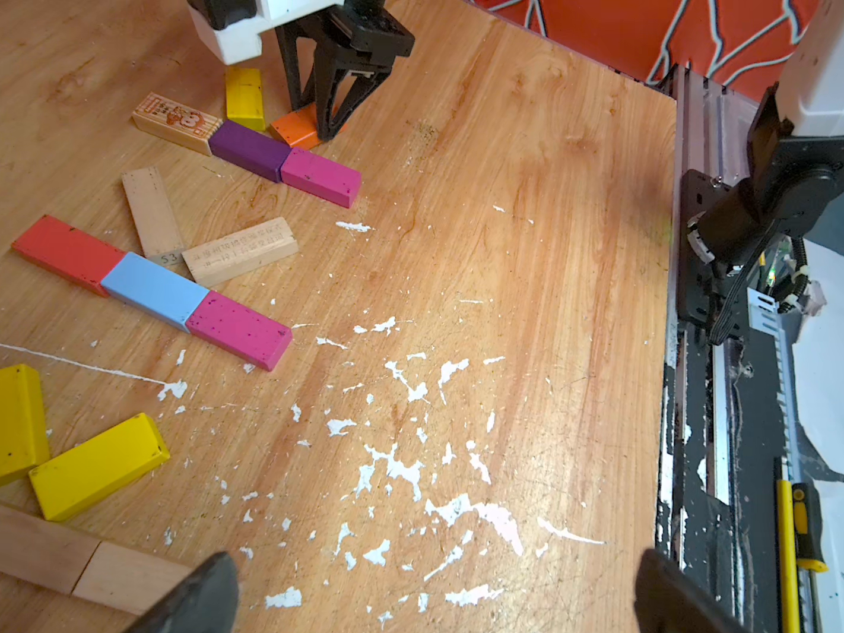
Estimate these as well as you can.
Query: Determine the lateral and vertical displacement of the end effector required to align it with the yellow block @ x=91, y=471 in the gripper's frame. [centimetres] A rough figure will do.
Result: left 19 centimetres / down 7 centimetres
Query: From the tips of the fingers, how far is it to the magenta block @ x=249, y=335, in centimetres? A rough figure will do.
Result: 22 centimetres
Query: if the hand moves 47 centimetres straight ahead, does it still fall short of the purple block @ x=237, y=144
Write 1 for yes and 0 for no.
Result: 0
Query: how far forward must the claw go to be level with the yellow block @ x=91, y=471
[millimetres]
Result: 105 millimetres
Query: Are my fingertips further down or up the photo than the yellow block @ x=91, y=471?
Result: down
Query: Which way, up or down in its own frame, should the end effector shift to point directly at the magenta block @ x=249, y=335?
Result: down
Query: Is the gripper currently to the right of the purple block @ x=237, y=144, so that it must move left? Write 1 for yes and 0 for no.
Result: 1
